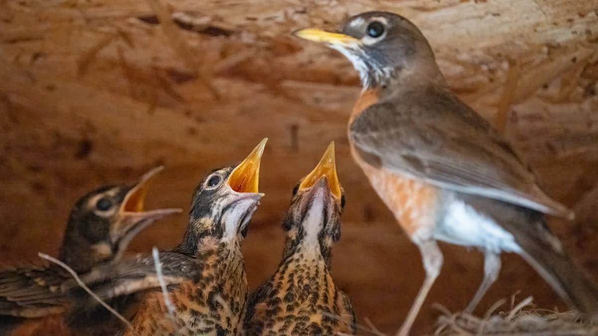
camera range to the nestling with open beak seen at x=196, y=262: 34 cm.
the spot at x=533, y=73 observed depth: 41 cm.
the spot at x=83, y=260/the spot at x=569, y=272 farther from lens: The spot at x=83, y=260.
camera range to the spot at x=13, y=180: 41 cm.
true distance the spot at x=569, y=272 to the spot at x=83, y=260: 19 cm.
